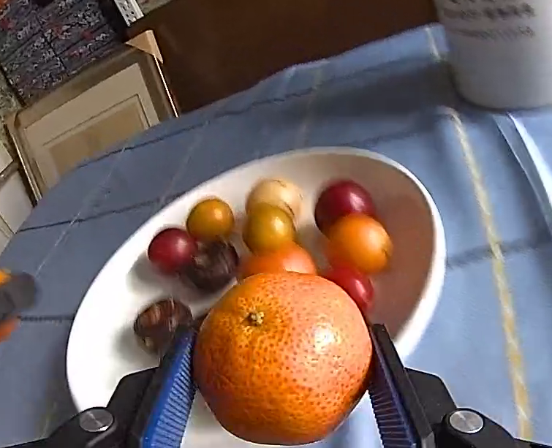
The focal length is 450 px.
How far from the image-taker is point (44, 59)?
52.53 inches

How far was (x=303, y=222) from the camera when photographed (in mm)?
331

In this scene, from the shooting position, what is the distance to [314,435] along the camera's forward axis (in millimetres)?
100

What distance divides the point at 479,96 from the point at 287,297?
1.119 ft

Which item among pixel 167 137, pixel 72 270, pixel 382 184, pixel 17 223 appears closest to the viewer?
pixel 382 184

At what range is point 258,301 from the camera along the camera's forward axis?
10.9 centimetres

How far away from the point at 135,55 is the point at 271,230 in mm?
1058

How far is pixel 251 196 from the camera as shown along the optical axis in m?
0.33

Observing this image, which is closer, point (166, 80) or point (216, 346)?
point (216, 346)

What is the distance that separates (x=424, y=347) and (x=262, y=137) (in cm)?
33.8

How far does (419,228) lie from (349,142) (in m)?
0.18

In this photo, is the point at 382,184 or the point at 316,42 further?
the point at 316,42

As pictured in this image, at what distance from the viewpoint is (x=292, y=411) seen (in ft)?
0.31

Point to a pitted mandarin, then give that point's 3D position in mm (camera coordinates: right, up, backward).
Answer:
(284, 357), at (2, -30, -98)

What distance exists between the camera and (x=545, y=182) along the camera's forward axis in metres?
0.26

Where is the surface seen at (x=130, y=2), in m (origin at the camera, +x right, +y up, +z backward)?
(-0.424, 0.641, -1.148)

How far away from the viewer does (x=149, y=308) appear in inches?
11.24

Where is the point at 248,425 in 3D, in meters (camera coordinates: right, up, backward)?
(-0.006, -0.048, -0.099)
